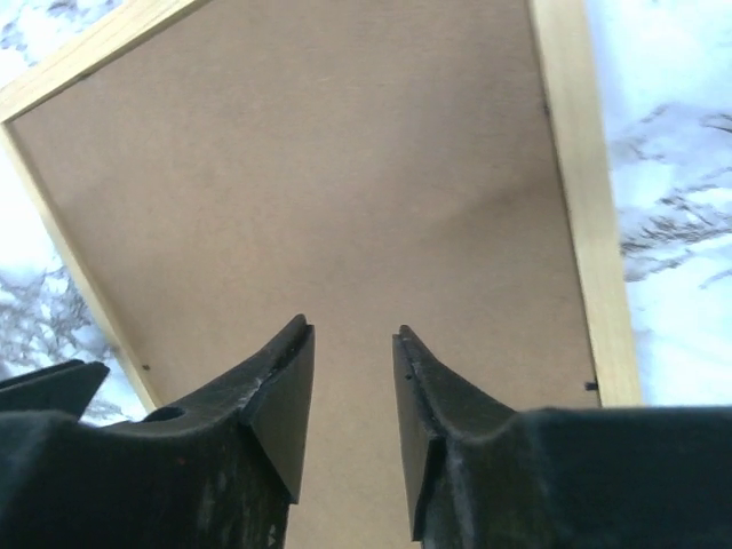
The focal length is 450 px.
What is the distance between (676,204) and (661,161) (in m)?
0.017

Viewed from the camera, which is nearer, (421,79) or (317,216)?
(421,79)

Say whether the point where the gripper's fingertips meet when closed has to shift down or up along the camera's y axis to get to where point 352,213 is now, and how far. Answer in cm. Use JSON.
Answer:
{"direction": "up", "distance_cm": 5.1}

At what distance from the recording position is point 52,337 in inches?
15.41

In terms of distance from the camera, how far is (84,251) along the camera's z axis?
1.057 feet

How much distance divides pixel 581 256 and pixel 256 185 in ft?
0.535

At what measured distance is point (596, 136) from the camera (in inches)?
6.63

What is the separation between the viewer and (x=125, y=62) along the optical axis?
0.240 meters

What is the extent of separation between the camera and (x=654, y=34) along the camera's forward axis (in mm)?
150

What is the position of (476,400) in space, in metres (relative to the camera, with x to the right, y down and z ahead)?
(0.020, 0.023, 0.085)

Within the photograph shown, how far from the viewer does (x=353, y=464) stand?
30.0 centimetres

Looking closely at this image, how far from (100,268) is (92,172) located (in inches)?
2.90

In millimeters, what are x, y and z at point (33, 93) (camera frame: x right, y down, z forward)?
(-210, -115, 277)

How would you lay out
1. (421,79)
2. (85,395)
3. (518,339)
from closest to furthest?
1. (421,79)
2. (518,339)
3. (85,395)

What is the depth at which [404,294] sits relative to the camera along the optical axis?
230mm

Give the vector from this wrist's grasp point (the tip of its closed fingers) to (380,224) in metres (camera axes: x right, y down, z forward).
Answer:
(0.011, -0.045, 0.071)

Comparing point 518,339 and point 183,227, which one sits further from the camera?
point 183,227

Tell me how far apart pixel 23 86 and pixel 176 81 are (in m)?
0.126

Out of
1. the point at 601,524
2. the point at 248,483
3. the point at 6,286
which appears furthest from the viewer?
the point at 6,286

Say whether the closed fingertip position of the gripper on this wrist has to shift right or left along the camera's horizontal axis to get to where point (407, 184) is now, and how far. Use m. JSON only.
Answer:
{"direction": "right", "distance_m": 0.023}

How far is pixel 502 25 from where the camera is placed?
0.545 ft

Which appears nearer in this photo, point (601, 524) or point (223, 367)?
point (601, 524)

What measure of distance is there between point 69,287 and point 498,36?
1.156ft

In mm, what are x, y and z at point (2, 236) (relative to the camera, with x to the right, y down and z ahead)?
(-296, -34, 357)

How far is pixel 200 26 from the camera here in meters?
0.214

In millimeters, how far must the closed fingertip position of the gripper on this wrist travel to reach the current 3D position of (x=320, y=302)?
107

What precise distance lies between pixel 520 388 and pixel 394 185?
4.69 inches
